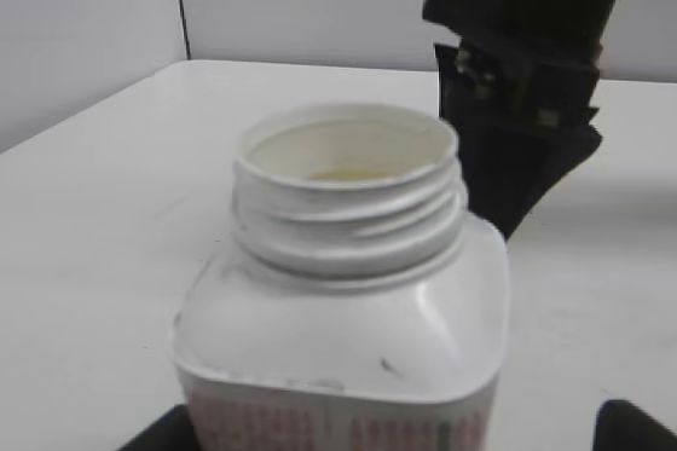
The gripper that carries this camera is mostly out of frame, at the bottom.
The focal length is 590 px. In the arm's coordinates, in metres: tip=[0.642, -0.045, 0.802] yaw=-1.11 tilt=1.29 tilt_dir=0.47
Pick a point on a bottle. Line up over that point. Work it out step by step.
Bottle: at (340, 350)
Spot straight below the gripper: (400, 446)
Error right in the image ~ -0.008 m
Error up in the image ~ -0.013 m, ignoring height (the point only appears above the landing spot because of the viewpoint)
Image right, in the arm's axes = (cos(yaw), sin(yaw)) = (cos(-1.11), sin(-1.11)) = (0.445, -0.896)
Image up, in the arm's axes = (-sin(yaw), cos(yaw)) = (0.896, 0.445)
Move = error right * image right + error up * image up = -0.008 * (0.445, -0.896) + (-0.013) * (0.896, 0.445) = (-0.015, 0.001) m
New position = tip + move = (0.642, -0.045) + (-0.015, 0.001) = (0.627, -0.044) m
Length of the move = sqrt((-0.015)**2 + 0.001**2) = 0.015 m
Lined up to begin with (within 0.02 m)? 0.015 < 0.02, so yes
